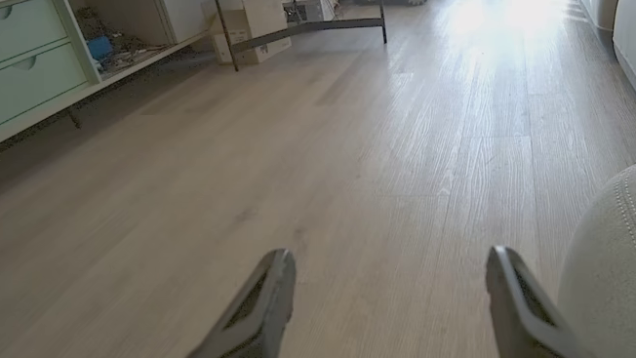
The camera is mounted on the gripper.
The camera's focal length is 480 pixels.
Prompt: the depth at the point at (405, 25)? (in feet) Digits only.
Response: 8.6

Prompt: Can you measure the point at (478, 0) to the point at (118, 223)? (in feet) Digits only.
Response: 8.1

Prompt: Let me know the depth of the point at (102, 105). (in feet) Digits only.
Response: 7.5

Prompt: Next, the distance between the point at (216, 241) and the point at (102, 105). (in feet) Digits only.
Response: 4.8

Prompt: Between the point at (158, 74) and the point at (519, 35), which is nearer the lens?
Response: point at (519, 35)

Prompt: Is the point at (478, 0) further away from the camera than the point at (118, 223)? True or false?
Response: True

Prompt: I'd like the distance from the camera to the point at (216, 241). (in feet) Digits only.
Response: 3.6

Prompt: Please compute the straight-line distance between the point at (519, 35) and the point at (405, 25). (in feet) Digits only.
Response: 2.4

